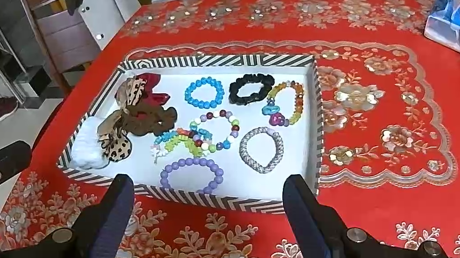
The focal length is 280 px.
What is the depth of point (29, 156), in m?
0.156
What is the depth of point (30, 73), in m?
2.021
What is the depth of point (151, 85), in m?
0.454
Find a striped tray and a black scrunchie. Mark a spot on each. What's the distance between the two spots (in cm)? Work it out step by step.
Striped tray: pixel (278, 64), depth ≈ 39.9 cm
Black scrunchie: pixel (250, 78), depth ≈ 40.4 cm
Offset in the image plane ≈ 4.7 cm
Depth offset = 40.4 − 39.9 = 0.5 cm
Total distance = √(offset in the image plane² + depth offset²) = √(4.7² + 0.5²) = 4.7 cm
